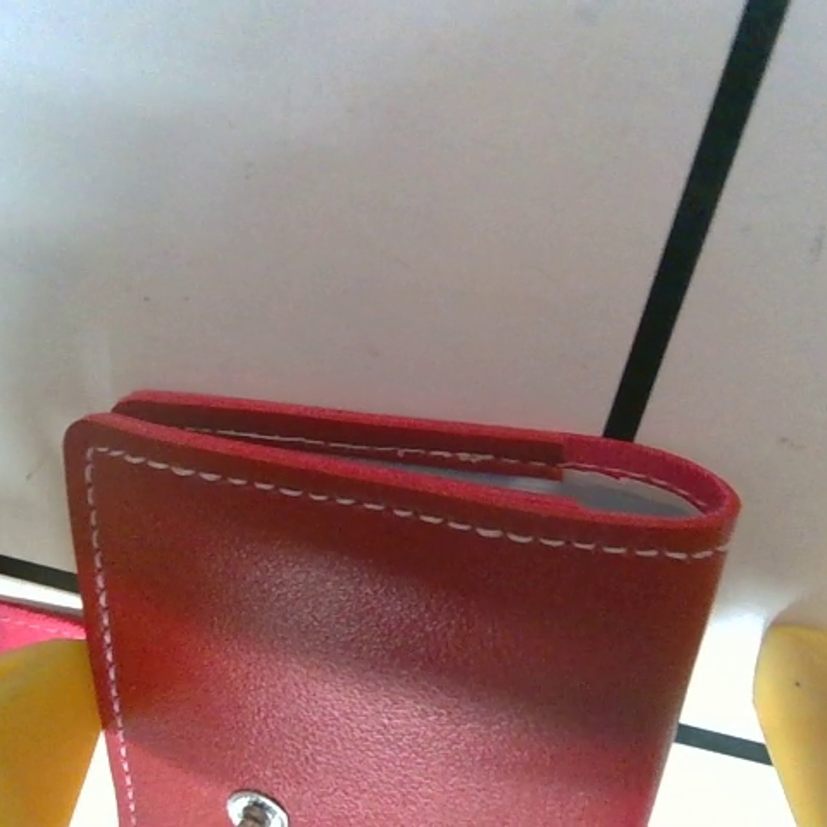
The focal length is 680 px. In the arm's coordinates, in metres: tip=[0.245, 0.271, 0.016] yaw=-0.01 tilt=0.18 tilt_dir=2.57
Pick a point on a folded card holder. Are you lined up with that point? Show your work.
Folded card holder: at (397, 588)
Going straight down, the gripper lands at: (426, 672)
Gap right in the image ~ -0.001 m
Gap up in the image ~ 0.023 m
Image right, in the arm's axes = (cos(yaw), sin(yaw)) = (cos(-0.01), sin(-0.01)) = (1.000, -0.010)
Image up, in the arm's axes = (-sin(yaw), cos(yaw)) = (0.010, 1.000)
Move = gap right * image right + gap up * image up = -0.001 * (1.000, -0.010) + 0.023 * (0.010, 1.000) = (-0.001, 0.023) m
Target = tip + move = (0.245, 0.271) + (-0.001, 0.023) = (0.244, 0.294) m
Distance to move = sqrt((-0.001)**2 + 0.023**2) = 0.023 m
Lined up (within 0.02 m)? 0.023 >= 0.02, so no
